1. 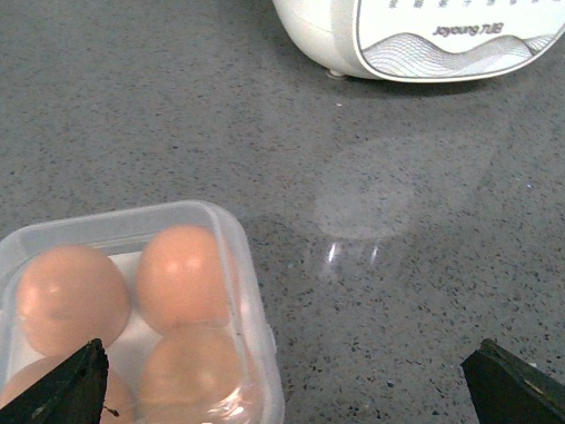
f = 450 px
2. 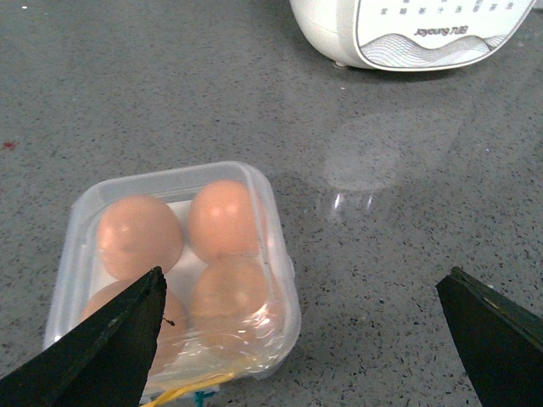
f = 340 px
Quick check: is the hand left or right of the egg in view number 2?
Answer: right
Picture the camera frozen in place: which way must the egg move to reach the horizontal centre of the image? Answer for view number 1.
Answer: right
